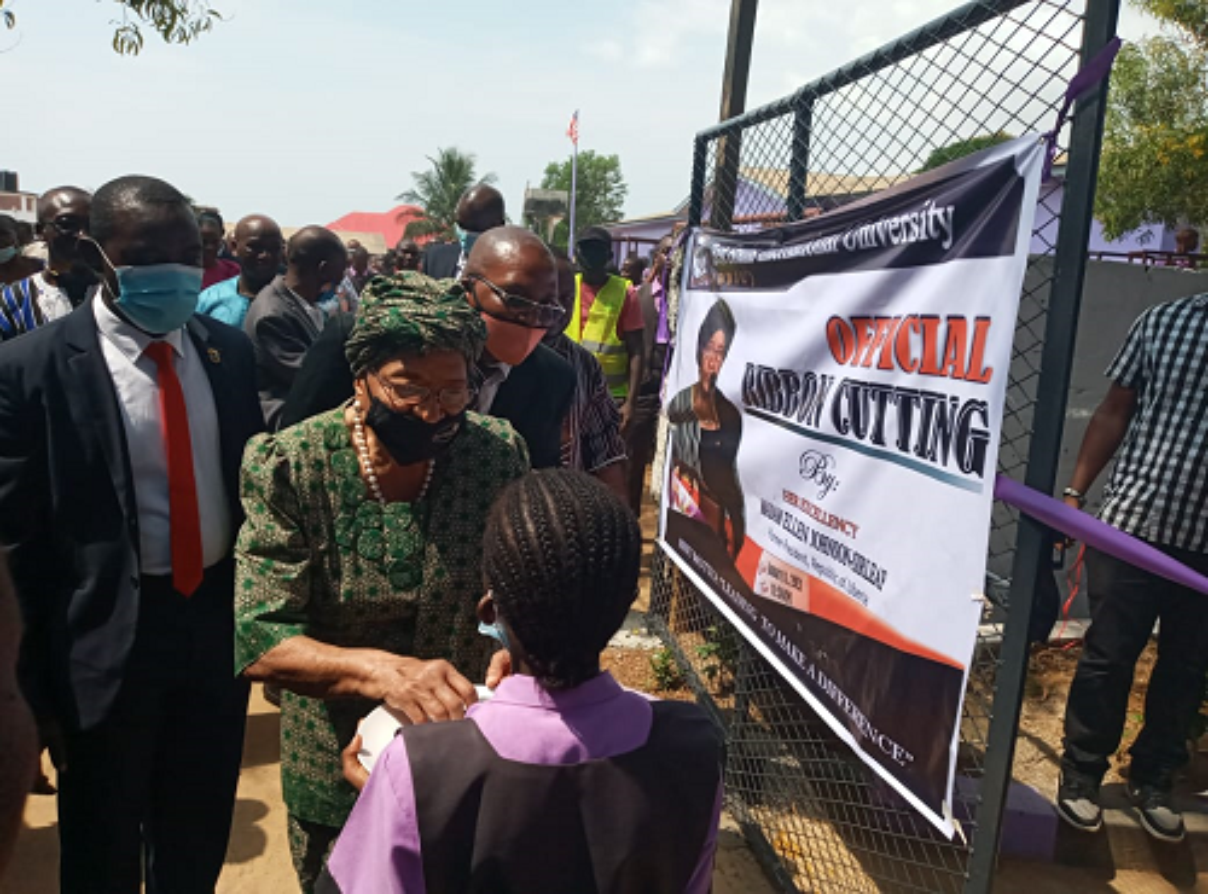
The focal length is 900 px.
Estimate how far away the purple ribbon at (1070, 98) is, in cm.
174.0
